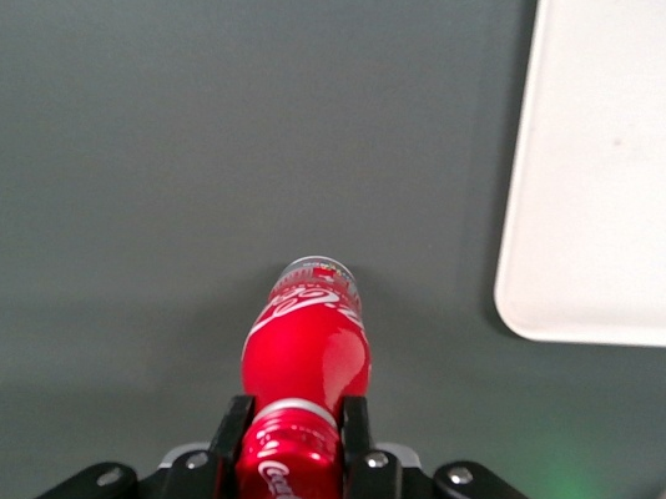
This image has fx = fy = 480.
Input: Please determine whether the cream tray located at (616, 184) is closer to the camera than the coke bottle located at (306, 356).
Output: No.
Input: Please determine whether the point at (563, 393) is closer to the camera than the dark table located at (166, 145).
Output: No.
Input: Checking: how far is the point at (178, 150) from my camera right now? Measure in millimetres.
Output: Somewhere near 294 millimetres.
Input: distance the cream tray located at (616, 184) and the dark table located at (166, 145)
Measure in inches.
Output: ~11.3 inches
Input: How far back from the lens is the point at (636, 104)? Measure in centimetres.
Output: 30.0 centimetres, roughly.
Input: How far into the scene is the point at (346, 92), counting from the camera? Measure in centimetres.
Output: Around 29.1 centimetres.
